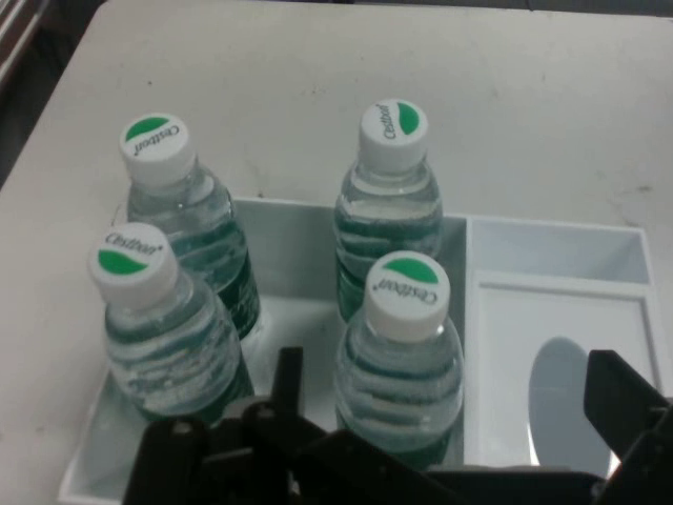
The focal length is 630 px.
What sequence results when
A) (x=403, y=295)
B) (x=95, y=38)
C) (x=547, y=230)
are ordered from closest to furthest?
(x=403, y=295), (x=547, y=230), (x=95, y=38)

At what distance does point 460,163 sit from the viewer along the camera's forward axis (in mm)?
531

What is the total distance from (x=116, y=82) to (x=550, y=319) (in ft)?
1.492

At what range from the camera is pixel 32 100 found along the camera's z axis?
0.830m

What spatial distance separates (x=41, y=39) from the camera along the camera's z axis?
0.822 meters

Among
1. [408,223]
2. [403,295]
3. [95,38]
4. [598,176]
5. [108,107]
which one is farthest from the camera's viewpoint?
[95,38]

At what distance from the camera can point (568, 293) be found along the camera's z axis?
0.364 metres

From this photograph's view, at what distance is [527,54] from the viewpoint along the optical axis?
0.612 metres

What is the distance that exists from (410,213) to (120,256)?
0.464 ft

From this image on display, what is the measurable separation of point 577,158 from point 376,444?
13.57 inches

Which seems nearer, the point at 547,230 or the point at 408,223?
the point at 408,223

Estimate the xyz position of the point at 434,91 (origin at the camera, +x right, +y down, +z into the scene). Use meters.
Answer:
(0.089, -0.147, 0.584)

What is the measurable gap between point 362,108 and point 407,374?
36.2cm

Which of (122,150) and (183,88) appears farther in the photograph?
(183,88)

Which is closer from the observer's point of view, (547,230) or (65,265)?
(547,230)

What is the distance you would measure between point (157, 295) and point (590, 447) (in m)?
0.221

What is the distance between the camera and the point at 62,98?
0.592m

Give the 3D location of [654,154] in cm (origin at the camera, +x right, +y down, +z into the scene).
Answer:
(26.2, -8.1, 53.1)

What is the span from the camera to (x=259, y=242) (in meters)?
0.436

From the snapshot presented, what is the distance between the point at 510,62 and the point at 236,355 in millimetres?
427

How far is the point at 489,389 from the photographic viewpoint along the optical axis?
1.095ft

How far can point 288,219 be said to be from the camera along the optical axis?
0.415 m

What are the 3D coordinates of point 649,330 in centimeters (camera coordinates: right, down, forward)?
(17.0, 4.3, 34.9)
